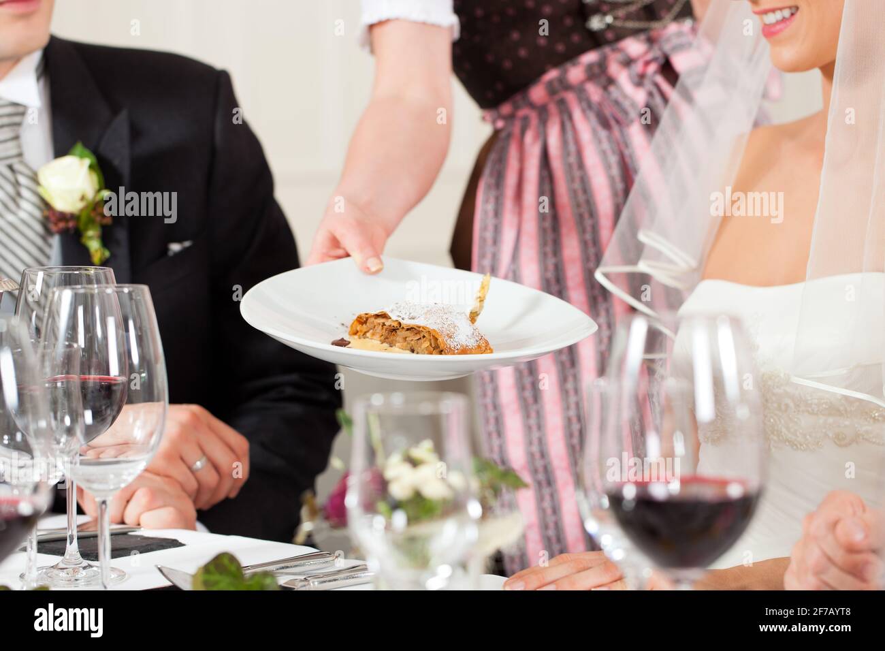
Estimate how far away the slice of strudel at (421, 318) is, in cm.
114.1
